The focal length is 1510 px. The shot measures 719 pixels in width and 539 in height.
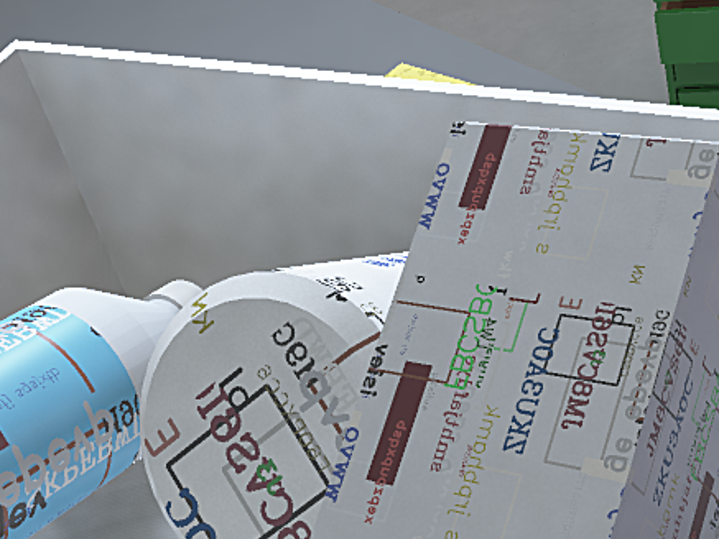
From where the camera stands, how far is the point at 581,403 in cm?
28.1

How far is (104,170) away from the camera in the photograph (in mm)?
629

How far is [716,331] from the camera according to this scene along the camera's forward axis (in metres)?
0.300

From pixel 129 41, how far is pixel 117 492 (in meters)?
0.479

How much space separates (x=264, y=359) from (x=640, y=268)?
117mm

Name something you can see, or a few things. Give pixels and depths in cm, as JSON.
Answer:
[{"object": "bottle", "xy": [13, 433], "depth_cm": 45.5}]

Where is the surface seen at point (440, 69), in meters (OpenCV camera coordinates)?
(0.045, -0.112, 0.845)

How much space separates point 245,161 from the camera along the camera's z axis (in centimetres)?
57.9

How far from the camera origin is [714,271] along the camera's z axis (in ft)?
0.969

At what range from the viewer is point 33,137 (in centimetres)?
62.0

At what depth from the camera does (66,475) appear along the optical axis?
0.470m

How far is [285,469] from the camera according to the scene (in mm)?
371

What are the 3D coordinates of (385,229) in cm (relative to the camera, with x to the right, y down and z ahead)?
(1.0, -1.5, 56.4)
